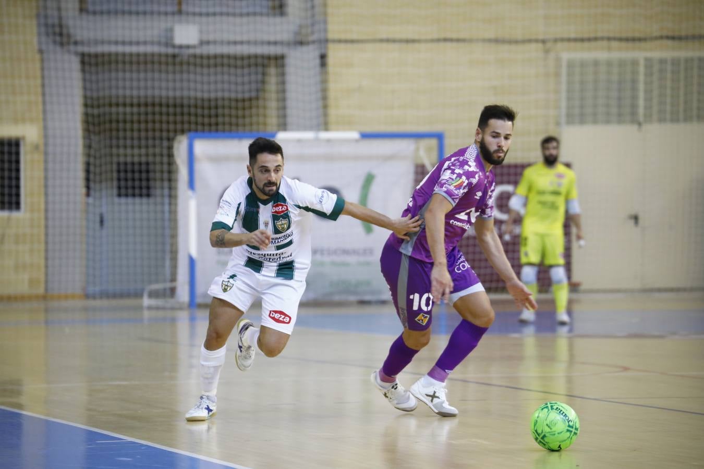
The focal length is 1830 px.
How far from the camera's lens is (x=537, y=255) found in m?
23.7

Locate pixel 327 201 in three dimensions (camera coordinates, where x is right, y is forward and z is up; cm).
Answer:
(-15, 1122, 20)

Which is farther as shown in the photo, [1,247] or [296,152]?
[1,247]

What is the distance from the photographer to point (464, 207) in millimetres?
11211

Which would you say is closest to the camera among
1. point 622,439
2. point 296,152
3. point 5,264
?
point 622,439

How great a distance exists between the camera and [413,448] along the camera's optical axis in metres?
9.29

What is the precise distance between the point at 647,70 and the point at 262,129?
8.02 m

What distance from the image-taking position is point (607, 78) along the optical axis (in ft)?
121

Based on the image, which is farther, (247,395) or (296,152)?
(296,152)

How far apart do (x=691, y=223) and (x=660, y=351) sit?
1954 centimetres

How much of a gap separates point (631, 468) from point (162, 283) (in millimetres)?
31729

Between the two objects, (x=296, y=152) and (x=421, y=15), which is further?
(x=421, y=15)

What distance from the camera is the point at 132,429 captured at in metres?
10.3

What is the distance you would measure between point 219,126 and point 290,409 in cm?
2917

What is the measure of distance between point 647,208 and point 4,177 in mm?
12780

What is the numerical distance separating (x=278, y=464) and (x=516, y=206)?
51.7 ft

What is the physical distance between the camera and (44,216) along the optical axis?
34781mm

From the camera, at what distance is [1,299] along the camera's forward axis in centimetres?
3419

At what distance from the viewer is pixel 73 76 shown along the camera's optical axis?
34656 mm

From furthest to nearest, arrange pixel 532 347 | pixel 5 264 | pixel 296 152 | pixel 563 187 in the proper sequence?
pixel 5 264 → pixel 296 152 → pixel 563 187 → pixel 532 347

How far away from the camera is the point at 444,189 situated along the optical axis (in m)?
10.6

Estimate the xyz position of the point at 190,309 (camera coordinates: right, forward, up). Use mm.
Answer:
(-2482, 28094, -1155)

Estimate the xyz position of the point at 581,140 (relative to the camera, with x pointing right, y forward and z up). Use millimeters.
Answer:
(4614, 36812, 1891)
